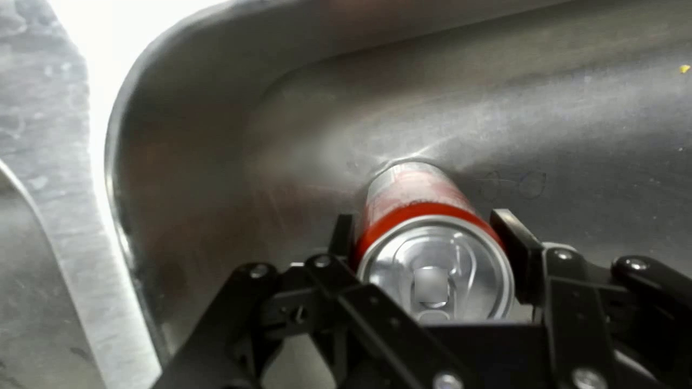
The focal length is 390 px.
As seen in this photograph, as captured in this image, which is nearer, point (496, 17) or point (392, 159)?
point (496, 17)

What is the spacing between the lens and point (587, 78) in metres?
0.211

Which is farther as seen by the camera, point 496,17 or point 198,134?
point 496,17

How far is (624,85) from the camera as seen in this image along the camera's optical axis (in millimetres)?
211

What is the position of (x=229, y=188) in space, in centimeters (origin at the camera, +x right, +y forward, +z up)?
(-5.9, 19.5, 0.1)

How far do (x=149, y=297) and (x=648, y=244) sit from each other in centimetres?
26.2

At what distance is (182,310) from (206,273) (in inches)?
0.89

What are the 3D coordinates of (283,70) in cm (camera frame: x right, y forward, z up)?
(-3.3, 19.5, 5.9)

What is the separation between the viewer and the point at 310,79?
214 mm

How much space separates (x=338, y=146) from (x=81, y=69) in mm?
138

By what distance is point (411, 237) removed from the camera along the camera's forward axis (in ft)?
0.457

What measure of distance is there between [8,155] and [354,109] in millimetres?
152

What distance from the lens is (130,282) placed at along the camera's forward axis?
12.2 cm

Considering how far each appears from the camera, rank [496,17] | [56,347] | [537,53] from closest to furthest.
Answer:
1. [496,17]
2. [537,53]
3. [56,347]

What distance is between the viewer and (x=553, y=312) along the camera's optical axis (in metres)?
0.089

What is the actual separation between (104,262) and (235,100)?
3.38 inches

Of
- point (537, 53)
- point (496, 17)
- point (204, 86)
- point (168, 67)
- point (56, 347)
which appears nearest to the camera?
point (168, 67)

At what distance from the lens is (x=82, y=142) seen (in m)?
0.113

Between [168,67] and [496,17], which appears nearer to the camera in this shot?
[168,67]

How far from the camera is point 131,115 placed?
115mm

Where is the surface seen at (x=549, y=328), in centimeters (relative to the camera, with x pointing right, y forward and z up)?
(4.3, 8.4, -2.9)

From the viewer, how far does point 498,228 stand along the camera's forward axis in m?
0.158

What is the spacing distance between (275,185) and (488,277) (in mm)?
135
